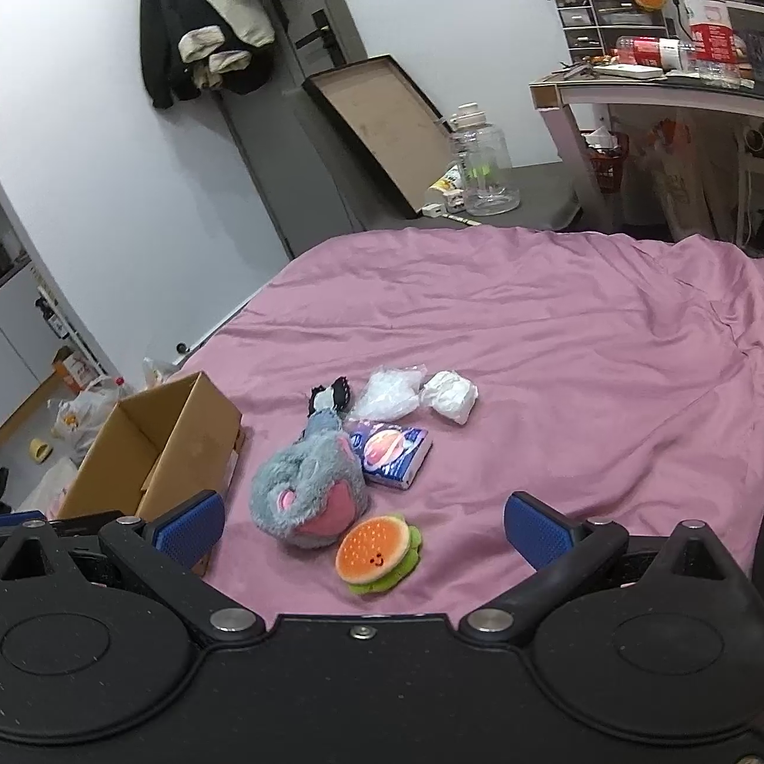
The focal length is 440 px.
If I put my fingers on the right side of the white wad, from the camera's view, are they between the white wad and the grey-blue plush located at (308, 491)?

no

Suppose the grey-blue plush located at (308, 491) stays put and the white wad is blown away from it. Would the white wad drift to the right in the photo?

yes

